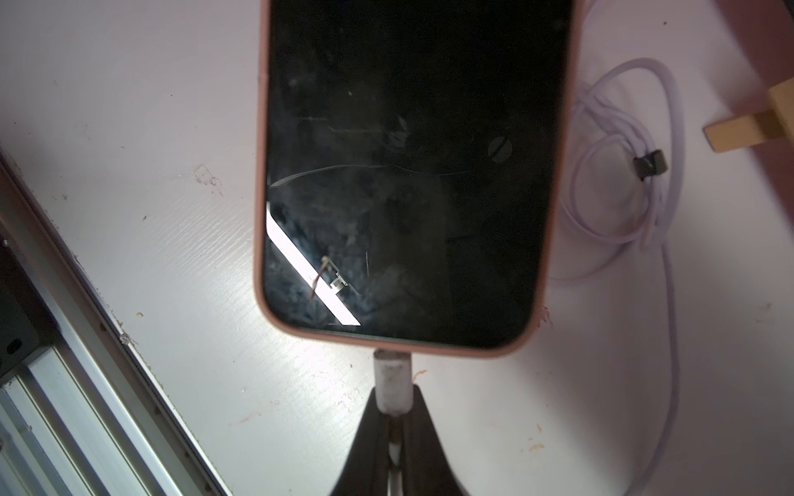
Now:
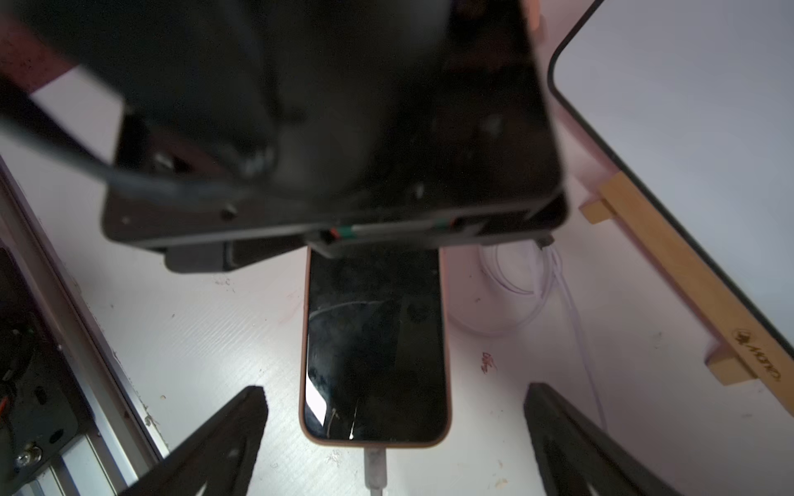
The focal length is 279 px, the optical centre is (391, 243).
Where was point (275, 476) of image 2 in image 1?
[276, 413]
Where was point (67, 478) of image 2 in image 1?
[37, 389]
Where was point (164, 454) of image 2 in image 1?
[150, 377]
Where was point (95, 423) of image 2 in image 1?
[61, 334]
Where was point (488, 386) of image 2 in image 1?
[538, 344]
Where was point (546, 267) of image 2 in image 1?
[644, 204]
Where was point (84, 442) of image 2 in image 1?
[52, 354]
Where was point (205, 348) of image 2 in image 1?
[188, 262]
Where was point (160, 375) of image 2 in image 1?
[134, 289]
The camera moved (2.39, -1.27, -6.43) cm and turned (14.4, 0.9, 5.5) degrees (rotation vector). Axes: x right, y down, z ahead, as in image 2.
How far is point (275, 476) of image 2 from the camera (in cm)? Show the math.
Match in image 1: (276, 413)
Lens distortion: small, but non-square pixels can throw off triangulation
Depth ≈ 21.8 cm
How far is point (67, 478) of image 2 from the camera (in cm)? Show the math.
Match in image 1: (37, 389)
Lens distortion: small, but non-square pixels can throw off triangulation
Depth ≈ 21.5 cm
